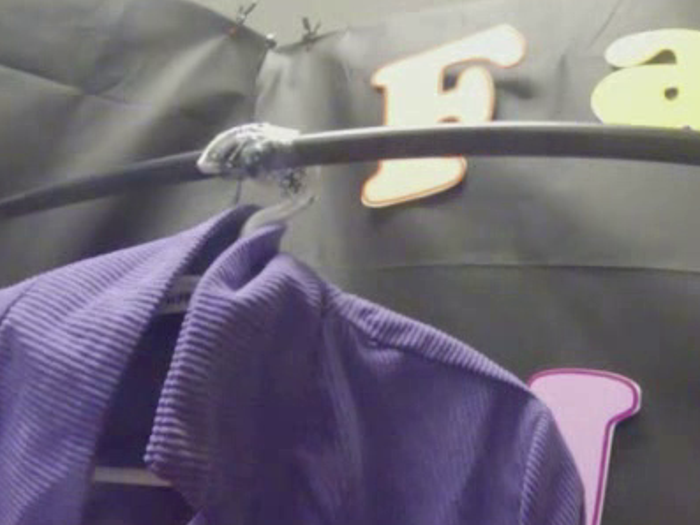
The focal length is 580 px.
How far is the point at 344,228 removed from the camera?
2.736 ft

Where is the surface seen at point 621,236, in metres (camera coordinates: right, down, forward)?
(0.304, -0.047, 0.593)

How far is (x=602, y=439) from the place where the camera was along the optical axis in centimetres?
51.1

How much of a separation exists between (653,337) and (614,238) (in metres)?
0.141

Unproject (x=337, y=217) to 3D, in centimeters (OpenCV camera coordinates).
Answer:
(-1.9, -7.8, 85.0)

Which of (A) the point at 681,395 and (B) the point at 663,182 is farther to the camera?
(B) the point at 663,182

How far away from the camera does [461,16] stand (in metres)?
0.974

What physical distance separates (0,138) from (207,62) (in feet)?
1.257

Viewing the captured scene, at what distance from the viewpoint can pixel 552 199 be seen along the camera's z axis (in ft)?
2.191

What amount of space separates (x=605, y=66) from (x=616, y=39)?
0.078 metres

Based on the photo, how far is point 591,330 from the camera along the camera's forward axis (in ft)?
1.858

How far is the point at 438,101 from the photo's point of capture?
86.2cm

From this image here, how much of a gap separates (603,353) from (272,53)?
97.1 centimetres

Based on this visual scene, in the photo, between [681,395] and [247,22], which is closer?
[681,395]

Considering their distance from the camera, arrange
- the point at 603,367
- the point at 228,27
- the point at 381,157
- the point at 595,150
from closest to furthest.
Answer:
the point at 595,150, the point at 381,157, the point at 603,367, the point at 228,27

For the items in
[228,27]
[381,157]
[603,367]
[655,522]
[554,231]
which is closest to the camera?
[381,157]

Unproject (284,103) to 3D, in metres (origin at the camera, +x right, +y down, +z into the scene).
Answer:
(-0.131, -0.365, 1.079)

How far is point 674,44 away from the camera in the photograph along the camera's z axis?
2.311ft

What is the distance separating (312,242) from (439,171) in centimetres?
22.2

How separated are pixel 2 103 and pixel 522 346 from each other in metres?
0.869

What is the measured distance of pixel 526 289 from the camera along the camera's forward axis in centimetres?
63.1

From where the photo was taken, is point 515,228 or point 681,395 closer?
point 681,395

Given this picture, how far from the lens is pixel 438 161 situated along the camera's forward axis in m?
0.794
